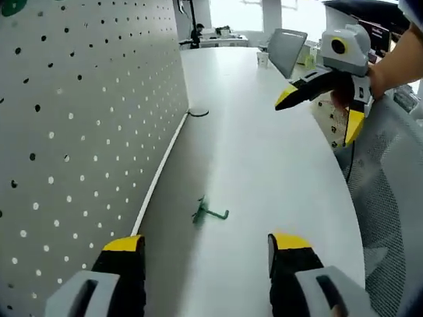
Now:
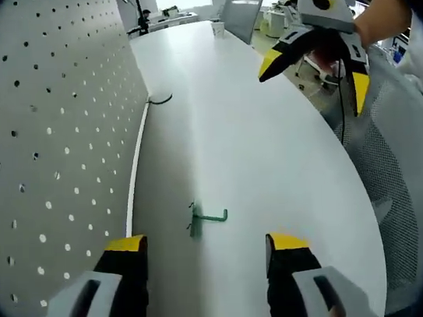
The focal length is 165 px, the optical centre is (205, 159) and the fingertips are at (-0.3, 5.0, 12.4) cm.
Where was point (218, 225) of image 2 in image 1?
[219, 221]
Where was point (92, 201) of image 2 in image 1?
[116, 188]
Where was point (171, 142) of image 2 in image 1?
[198, 150]
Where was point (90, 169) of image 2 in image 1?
[122, 162]
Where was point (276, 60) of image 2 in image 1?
[291, 94]
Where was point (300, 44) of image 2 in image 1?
[317, 83]
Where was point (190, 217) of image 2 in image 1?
[197, 208]
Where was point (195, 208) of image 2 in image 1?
[203, 203]
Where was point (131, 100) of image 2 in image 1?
[172, 107]
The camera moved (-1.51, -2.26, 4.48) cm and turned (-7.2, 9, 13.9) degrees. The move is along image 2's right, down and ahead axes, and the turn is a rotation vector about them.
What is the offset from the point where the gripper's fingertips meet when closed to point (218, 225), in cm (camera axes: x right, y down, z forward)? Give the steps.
Match in image 1: (219, 221)
Lens distortion: small
Without the rotation = (219, 221) rotated by (7.2, -9, -13.9) degrees = (205, 196)
Disparity in y = 196 - 225 = -29 px
Pixels from centre = 196 - 159 = 37 px
Depth = (focal length * move down - pixels from centre * move ahead) / disparity = (165 * (-2.26) - 37 * 4.48) / (-29) = (-372.9 - 165.76) / (-29) = -538.66 / (-29) = 18.6 cm
Right of the camera: about 1.6 cm
Down from the camera: about 7.9 cm
From the fingertips = (right, down, depth) - fingertips = (1.6, 7.9, 18.6) - (-0.3, 5.0, 12.4) = (1.9, 2.9, 6.2) cm
Would the fingertips close on that exact spot? no
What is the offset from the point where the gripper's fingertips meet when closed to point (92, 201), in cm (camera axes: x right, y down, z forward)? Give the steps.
Match in image 1: (116, 188)
Lens distortion: too large to triangulate
Depth by eye: about 13.1 cm
Right of the camera: about -11.1 cm
Down from the camera: about 4.1 cm
From the fingertips = (right, down, depth) - fingertips = (-11.1, 4.1, 13.1) - (-0.3, 5.0, 12.4) = (-10.8, -0.9, 0.7) cm
Would the fingertips close on that exact spot? no
